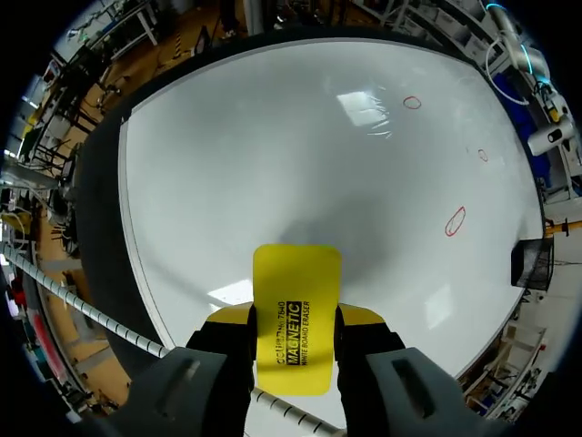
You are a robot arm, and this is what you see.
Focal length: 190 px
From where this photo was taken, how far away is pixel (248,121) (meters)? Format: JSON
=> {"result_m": 0.168}
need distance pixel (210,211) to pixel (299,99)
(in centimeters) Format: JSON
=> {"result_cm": 14.4}
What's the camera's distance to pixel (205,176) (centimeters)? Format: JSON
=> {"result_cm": 16.0}
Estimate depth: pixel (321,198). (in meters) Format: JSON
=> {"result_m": 0.162}
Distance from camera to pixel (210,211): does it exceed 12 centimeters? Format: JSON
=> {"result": true}
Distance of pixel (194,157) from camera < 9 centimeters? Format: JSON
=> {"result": false}
